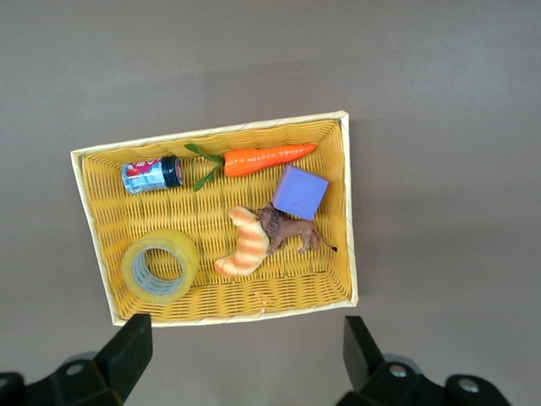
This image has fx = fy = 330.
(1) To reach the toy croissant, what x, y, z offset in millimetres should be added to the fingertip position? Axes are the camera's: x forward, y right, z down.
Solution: (346, -21, 3)
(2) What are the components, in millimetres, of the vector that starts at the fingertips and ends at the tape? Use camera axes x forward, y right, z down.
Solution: (360, -178, 78)
